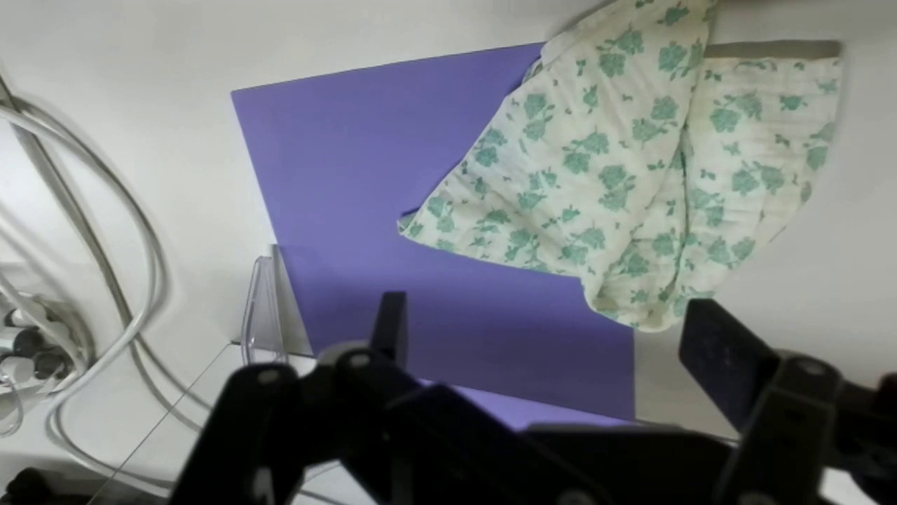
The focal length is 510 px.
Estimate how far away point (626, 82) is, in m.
0.274
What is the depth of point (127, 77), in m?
0.360
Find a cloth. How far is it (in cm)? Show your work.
Location: (603, 154)
Endpoints: (508, 94), (797, 210)
Size in pixels = √((797 − 508)² + (210 − 94)²) = 311 px
Real size ≈ 16.8 cm
Distance = focal length × real size / size in pixels = 510 × 16.8 / 311 = 27.5 cm
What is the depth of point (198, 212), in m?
0.398
